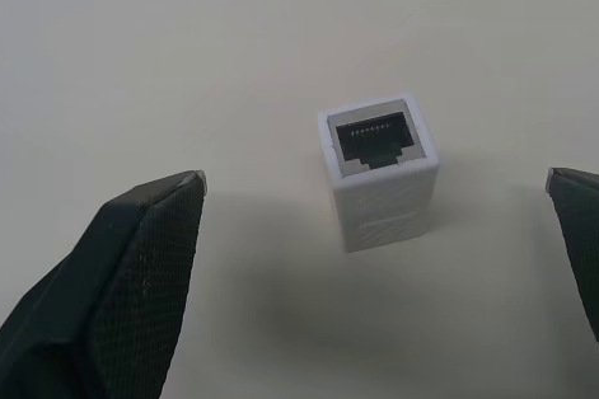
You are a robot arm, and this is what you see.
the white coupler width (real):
0.020 m.
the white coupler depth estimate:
0.093 m.
